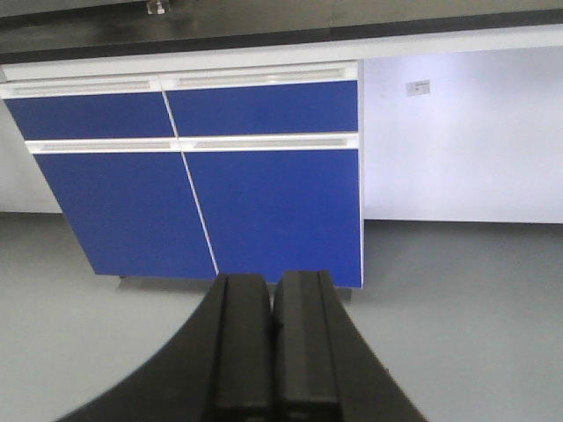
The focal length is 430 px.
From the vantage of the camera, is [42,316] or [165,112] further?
[42,316]

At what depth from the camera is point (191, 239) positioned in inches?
44.95

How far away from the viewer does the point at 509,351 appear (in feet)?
3.371

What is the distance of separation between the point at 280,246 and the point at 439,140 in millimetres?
542

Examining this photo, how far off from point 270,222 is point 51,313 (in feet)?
2.549

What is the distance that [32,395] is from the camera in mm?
1104

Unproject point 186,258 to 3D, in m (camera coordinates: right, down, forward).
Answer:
(-0.234, 0.181, 1.190)

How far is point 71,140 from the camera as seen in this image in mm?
1014

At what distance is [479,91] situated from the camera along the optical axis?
3.668 feet

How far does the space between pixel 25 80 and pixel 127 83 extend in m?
0.235

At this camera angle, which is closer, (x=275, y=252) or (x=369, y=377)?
(x=369, y=377)

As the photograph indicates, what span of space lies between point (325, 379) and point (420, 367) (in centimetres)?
108.0

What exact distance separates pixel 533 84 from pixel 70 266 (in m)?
1.489

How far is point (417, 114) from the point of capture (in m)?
1.186

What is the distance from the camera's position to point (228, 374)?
0.079 meters

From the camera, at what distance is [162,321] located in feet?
4.082

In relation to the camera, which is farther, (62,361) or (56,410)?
(62,361)

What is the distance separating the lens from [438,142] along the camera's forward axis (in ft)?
4.013

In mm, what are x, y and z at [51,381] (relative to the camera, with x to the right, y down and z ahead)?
(-571, 492, 1129)

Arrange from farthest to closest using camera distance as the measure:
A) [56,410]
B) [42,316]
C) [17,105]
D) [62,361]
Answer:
[42,316]
[62,361]
[56,410]
[17,105]

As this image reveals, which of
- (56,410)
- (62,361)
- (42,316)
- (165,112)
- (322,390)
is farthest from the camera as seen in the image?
(42,316)

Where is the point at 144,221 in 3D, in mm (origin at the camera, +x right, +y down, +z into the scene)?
(-333, 79, 1134)

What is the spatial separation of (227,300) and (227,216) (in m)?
0.974
